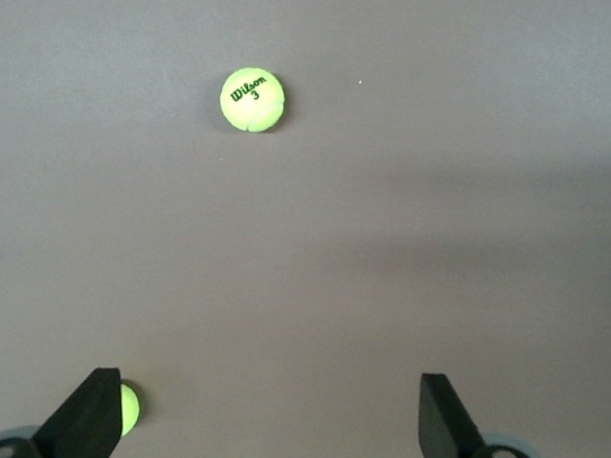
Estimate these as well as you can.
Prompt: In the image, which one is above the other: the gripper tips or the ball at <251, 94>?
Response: the ball at <251, 94>

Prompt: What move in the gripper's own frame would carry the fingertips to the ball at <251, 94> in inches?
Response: left 2, then up 6, then forward 15

